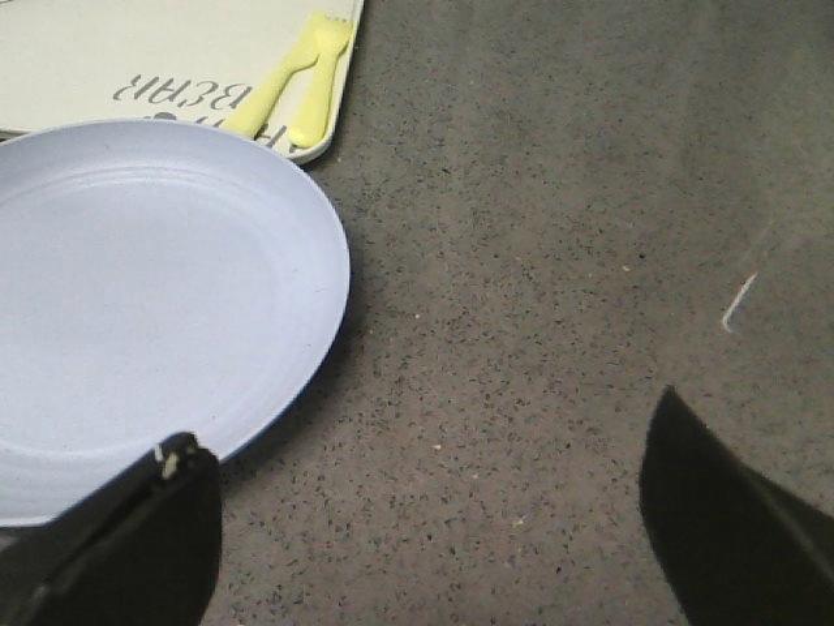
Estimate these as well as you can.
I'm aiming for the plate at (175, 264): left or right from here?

left

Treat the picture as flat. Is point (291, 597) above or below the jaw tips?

below

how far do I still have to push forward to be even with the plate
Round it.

0.22 metres

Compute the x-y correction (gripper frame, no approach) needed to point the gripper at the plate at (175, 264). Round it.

left by 0.13 metres, down by 0.03 metres

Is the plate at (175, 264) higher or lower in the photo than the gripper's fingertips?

higher

